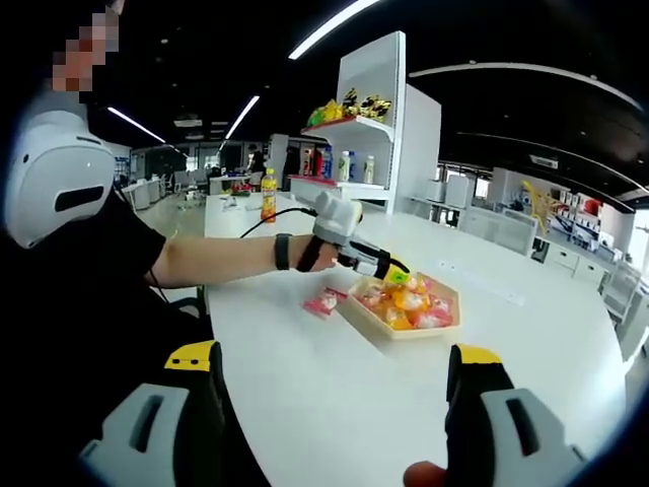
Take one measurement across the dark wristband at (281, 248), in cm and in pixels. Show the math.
Physical size: about 6.3 cm
Endpoints: (281, 269), (282, 233)
Size in pixels = sqrt((282 - 281)^2 + (269 - 233)^2) = 36 px
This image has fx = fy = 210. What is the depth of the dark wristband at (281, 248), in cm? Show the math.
Distance = focal length * physical size / size in pixels = 210 * 6.3 / 36 = 36.8 cm
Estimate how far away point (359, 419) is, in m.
0.165
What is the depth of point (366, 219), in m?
1.048
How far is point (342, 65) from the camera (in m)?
1.373
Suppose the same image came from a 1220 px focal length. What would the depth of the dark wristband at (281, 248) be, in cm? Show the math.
Distance = focal length * physical size / size in pixels = 1220 * 6.3 / 36 = 213.5 cm
